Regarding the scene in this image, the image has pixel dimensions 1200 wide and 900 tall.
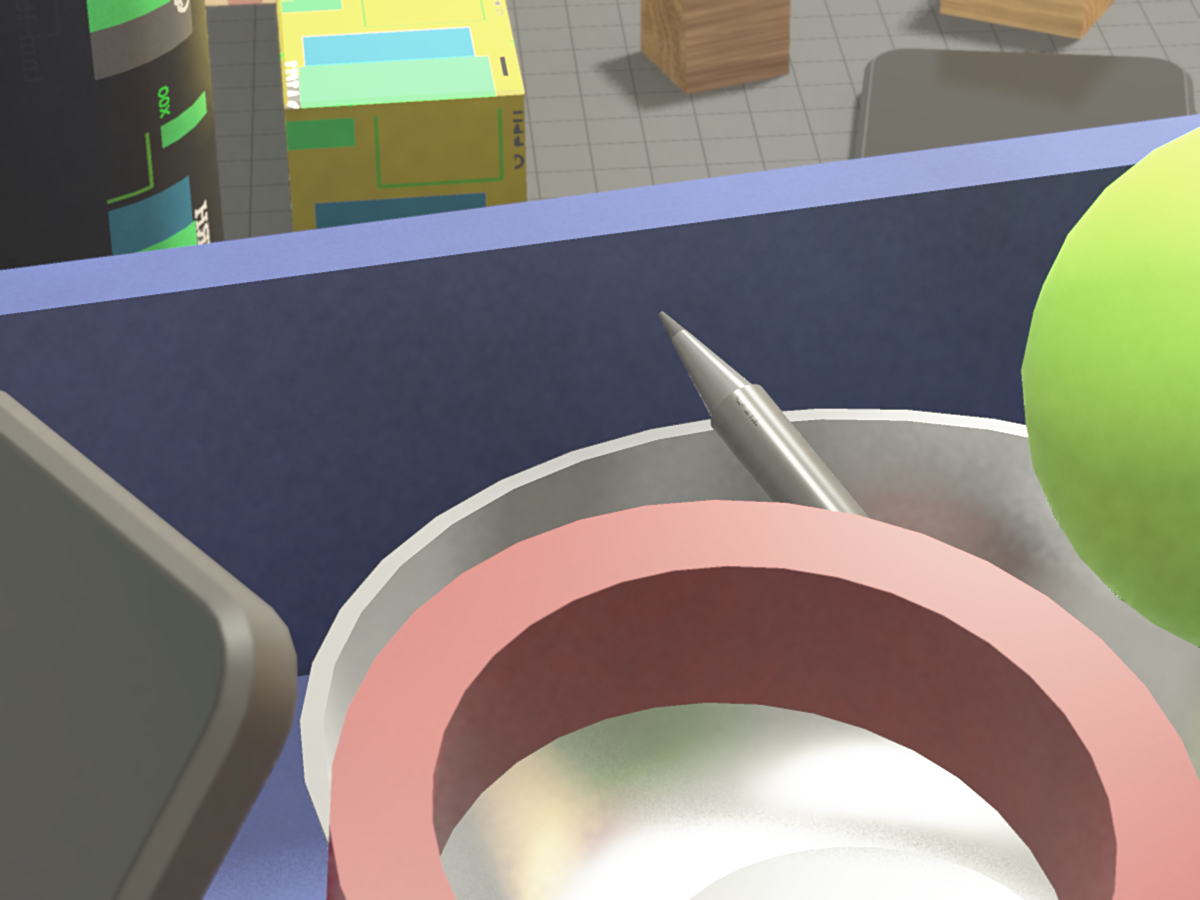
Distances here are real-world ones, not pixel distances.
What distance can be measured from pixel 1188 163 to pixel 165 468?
16.8 centimetres

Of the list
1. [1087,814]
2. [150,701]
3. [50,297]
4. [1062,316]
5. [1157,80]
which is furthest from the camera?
[1157,80]

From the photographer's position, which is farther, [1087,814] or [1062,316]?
[1062,316]

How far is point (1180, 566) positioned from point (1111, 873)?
5.8cm

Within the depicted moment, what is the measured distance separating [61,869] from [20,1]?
0.31m

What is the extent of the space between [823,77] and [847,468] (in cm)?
23.8

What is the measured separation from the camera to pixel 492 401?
0.52m

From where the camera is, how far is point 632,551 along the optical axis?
0.40 metres

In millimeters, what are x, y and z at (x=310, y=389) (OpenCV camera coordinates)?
(-44, -9, 507)

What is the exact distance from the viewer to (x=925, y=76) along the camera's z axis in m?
0.71

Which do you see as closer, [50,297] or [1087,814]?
[1087,814]

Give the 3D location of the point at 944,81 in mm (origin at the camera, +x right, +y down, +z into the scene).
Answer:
(72, -77, 704)

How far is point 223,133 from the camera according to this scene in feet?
2.32

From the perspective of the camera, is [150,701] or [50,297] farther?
[50,297]

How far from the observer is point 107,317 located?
492 mm

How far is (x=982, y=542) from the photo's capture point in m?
0.50

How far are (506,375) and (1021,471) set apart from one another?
8.0 cm

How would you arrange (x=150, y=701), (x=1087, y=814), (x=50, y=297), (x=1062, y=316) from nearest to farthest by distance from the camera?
(x=150, y=701) < (x=1087, y=814) < (x=1062, y=316) < (x=50, y=297)

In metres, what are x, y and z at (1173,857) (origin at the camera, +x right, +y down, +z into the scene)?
(0.063, 0.045, 0.370)

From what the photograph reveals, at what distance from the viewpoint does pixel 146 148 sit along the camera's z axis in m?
0.59

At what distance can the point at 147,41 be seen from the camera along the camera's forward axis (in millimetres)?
579

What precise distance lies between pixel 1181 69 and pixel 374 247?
26.1 cm

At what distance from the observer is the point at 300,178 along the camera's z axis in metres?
0.64
